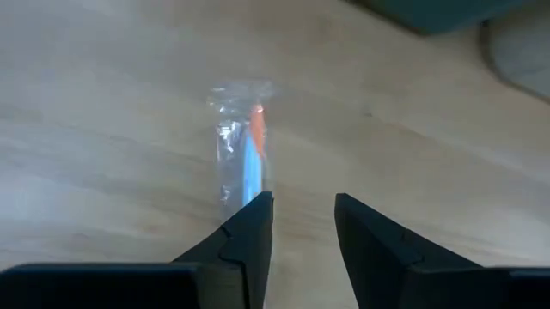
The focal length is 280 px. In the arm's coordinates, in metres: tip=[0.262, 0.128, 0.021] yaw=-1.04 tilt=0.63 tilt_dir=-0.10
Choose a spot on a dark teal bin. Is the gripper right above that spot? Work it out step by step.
Dark teal bin: at (432, 16)
Where the gripper would land: (282, 204)
Gap right in the picture ≈ 0.075 m
Gap up in the picture ≈ 0.098 m
Picture right, in the arm's axes = (cos(yaw), sin(yaw)) = (cos(-1.04), sin(-1.04)) = (0.506, -0.862)
Picture up, in the arm's axes = (-sin(yaw), cos(yaw)) = (0.862, 0.506)
Move = gap right * picture right + gap up * picture up = 0.075 * (0.506, -0.862) + 0.098 * (0.862, 0.506) = (0.122, -0.015) m
Target = tip + move = (0.262, 0.128) + (0.122, -0.015) = (0.384, 0.113) m
Length of the move = sqrt(0.122^2 + (-0.015)^2) = 0.123 m
Lined up (within 0.02 m)? 0.123 >= 0.02, so no
